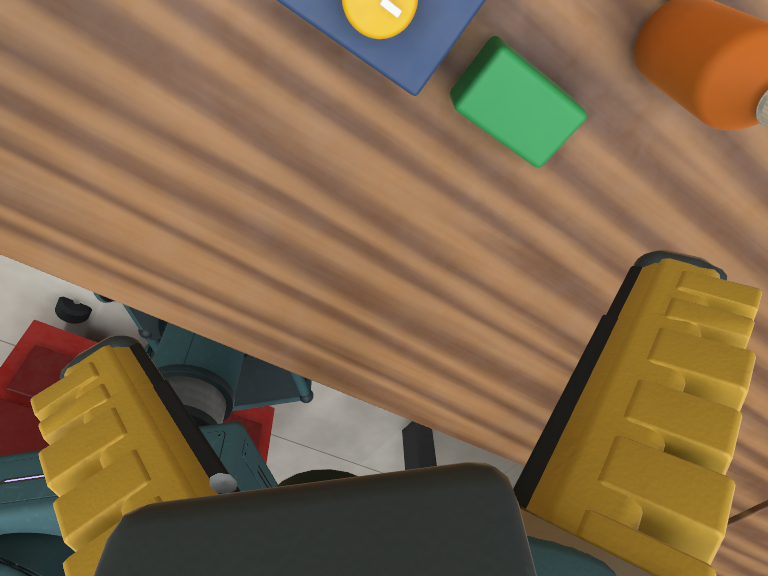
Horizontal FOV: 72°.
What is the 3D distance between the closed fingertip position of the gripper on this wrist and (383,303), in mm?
475

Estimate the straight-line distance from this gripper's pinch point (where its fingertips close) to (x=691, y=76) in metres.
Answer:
0.35

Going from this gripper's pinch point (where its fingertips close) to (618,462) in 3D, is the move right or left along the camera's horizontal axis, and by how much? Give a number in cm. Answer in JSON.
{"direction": "right", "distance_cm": 3.4}

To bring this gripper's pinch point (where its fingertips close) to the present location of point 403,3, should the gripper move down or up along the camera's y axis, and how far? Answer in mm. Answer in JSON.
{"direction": "up", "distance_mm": 190}

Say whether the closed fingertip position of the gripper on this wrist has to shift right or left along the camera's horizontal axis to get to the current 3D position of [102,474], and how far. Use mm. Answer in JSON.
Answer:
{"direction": "left", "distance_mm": 49}

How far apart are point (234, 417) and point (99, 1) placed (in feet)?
4.80

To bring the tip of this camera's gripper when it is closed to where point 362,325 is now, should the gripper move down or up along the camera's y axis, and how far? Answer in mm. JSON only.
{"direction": "down", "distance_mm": 32}

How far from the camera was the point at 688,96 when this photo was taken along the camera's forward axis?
366mm

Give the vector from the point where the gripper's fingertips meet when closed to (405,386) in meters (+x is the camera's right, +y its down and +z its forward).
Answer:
(0.028, 0.118, 0.569)

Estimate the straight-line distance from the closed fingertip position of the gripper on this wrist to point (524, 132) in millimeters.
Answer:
360

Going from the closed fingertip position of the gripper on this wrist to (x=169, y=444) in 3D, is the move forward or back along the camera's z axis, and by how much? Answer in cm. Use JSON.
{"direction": "back", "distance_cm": 3.4}

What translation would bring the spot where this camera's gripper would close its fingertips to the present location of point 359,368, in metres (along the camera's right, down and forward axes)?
(-0.032, 0.090, 0.543)

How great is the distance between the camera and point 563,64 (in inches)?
17.46

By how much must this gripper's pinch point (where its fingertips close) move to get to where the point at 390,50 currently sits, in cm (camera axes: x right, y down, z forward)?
(0.4, -18.2, 24.5)

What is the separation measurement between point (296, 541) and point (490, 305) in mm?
591

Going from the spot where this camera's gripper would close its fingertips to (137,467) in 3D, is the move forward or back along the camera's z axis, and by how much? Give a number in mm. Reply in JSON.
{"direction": "back", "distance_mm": 39}

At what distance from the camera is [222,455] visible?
2.141 ft

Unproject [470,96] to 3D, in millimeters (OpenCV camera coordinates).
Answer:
(69, -152, 418)

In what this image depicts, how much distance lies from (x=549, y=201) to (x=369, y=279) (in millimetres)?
205

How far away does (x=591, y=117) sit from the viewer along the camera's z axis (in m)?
0.47
